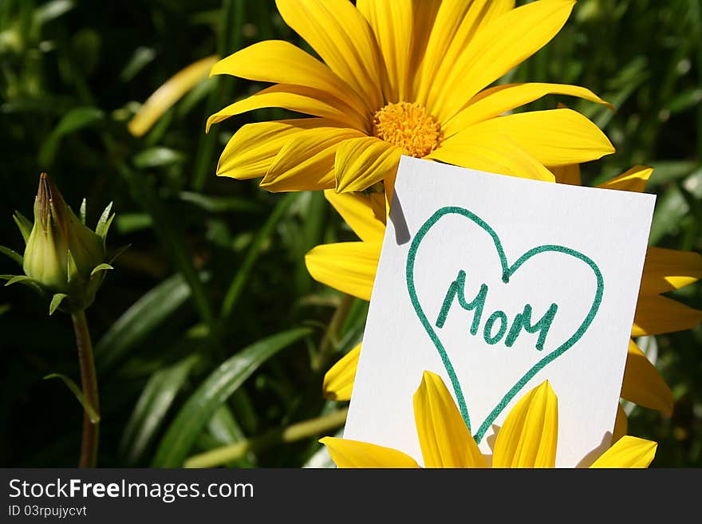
How long would a straight line from the white paper note at (502, 303) to the partial yellow flower at edge at (463, 450) be?
1. 57 millimetres
2. 8 millimetres
3. 30 millimetres
4. 15 millimetres

3

Quick one: depth of the white paper note at (502, 303)?
1. 391 millimetres
2. 213 millimetres
3. 116 millimetres
4. 63 millimetres

2

In this picture, how far from the camera is the partial yellow flower at edge at (463, 450)?
1. 316 millimetres
2. 719 millimetres
3. 476 millimetres
4. 209 millimetres

4

